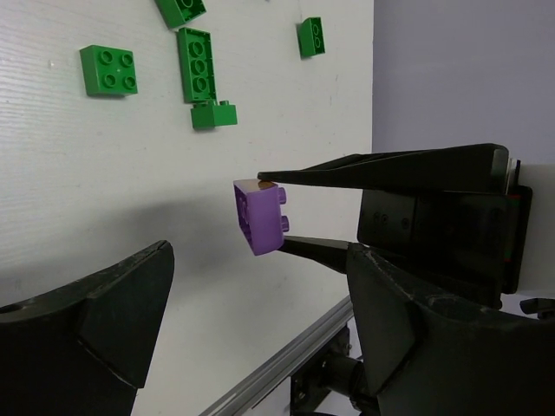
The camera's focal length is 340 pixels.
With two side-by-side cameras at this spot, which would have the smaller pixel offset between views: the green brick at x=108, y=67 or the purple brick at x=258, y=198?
the green brick
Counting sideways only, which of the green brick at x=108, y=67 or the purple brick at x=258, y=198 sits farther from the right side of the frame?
the green brick
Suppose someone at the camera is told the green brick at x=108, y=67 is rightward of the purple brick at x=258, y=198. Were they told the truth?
no
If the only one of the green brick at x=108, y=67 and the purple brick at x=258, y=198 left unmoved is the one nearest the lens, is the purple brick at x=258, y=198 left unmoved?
yes
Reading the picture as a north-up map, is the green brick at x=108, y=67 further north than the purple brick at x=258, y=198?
yes
